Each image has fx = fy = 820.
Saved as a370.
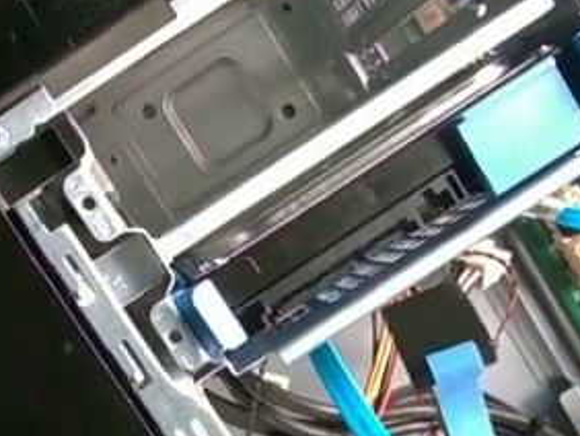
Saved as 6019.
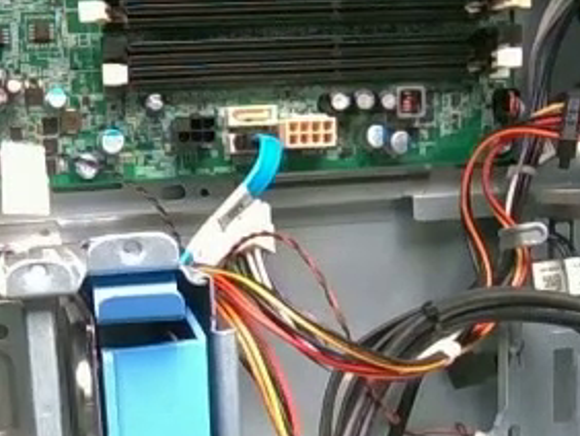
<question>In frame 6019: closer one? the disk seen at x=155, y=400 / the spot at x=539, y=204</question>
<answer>disk seen at x=155, y=400</answer>
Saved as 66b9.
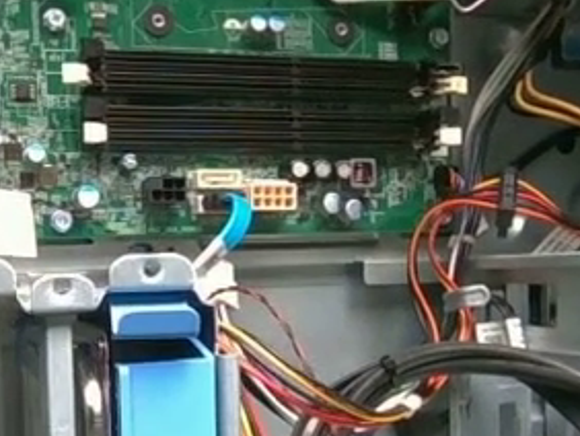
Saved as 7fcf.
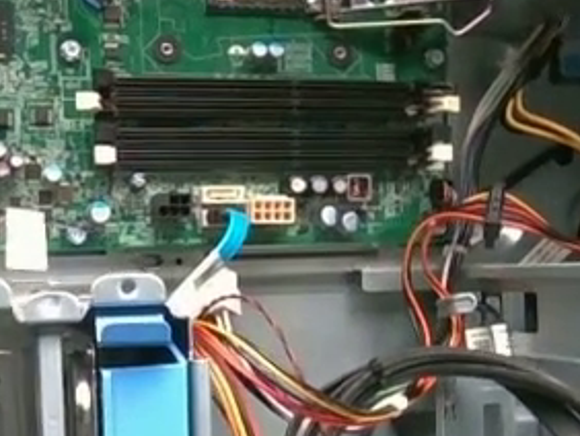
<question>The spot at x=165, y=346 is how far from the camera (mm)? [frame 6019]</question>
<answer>156</answer>
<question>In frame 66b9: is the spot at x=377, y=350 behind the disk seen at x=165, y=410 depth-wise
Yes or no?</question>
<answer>Yes.</answer>
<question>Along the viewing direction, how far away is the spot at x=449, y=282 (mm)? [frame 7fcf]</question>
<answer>366</answer>
